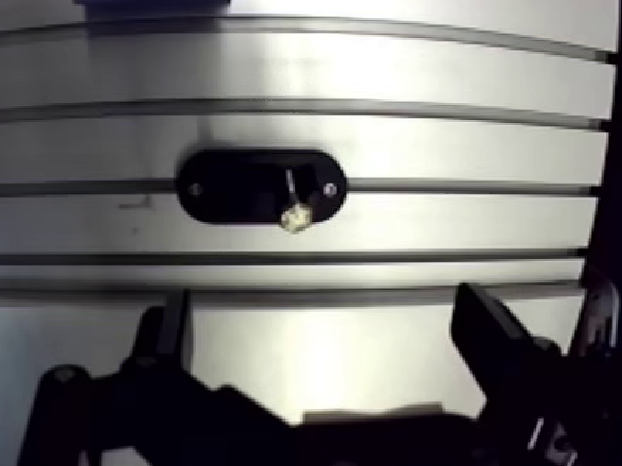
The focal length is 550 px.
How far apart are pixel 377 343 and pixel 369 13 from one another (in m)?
0.222

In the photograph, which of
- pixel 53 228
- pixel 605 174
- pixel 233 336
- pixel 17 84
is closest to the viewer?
pixel 17 84

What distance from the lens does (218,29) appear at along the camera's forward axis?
301mm

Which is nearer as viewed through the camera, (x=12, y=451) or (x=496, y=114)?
(x=496, y=114)

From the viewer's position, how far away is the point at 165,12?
0.290m

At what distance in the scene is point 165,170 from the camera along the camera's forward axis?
32.4cm

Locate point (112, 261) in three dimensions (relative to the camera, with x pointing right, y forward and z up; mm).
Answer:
(-132, 345, -19)

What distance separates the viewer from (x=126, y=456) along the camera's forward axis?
0.388 meters

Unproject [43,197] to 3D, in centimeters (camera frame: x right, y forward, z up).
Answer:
(-17.1, 31.8, 2.3)

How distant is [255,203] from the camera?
32.6 centimetres

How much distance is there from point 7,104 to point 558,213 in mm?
386

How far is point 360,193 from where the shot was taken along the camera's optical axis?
13.71 inches

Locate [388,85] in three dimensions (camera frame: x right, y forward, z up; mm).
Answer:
(49, 324, 90)

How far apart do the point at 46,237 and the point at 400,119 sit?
0.792 ft

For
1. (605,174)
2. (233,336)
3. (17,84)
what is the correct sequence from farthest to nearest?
(605,174)
(233,336)
(17,84)

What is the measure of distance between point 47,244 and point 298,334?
18.1 cm

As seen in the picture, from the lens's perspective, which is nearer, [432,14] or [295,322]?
[432,14]

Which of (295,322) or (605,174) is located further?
(605,174)

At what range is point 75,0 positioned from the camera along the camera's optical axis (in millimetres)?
218

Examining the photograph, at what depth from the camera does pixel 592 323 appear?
403 millimetres

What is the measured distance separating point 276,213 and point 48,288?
167mm

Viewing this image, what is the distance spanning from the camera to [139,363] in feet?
0.387

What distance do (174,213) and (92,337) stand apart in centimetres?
10.6
